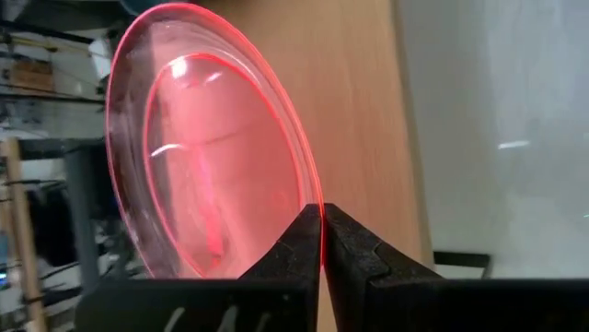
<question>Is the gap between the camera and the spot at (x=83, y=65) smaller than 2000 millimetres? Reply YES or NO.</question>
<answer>NO</answer>
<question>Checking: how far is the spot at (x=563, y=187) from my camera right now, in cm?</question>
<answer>20</answer>
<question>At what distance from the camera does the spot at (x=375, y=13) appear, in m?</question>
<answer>0.13</answer>
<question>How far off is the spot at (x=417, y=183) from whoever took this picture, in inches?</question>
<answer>5</answer>
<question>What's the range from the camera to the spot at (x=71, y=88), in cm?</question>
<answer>259</answer>
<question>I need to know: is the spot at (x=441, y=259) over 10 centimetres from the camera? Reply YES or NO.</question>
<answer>YES</answer>
